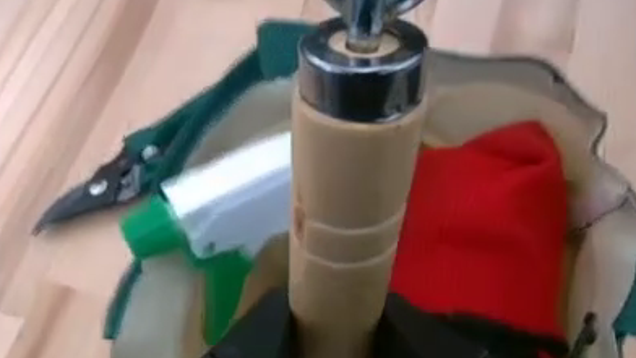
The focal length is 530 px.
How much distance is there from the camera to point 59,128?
1.191 feet

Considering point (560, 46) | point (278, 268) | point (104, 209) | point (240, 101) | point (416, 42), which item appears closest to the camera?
point (416, 42)

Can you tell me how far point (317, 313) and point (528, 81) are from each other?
5.23 inches

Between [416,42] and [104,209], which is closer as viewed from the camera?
[416,42]

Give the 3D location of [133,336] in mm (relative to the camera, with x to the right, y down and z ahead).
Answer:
(-53, 45, 145)

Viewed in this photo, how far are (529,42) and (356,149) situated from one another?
0.34 m

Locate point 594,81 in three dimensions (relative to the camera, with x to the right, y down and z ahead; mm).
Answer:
(175, -61, 350)

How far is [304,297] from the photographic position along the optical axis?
86 millimetres

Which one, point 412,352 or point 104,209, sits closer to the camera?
point 412,352

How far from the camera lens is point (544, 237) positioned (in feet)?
0.55

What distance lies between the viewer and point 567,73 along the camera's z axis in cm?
35.5

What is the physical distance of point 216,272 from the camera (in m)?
0.15

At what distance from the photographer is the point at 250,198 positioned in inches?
5.82

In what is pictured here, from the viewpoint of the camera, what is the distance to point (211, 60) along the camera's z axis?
382mm

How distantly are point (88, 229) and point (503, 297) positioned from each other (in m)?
0.26

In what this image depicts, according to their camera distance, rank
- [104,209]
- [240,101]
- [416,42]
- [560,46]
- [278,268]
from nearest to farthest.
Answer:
[416,42]
[278,268]
[240,101]
[104,209]
[560,46]

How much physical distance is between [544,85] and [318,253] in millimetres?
134

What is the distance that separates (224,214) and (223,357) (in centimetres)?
7.6

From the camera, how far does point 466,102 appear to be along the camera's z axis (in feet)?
0.62

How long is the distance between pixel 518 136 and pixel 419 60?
122mm

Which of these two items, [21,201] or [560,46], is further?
[560,46]

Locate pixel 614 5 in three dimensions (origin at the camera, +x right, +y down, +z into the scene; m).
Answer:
(0.200, -0.117, 0.379)

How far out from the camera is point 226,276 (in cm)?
15.3
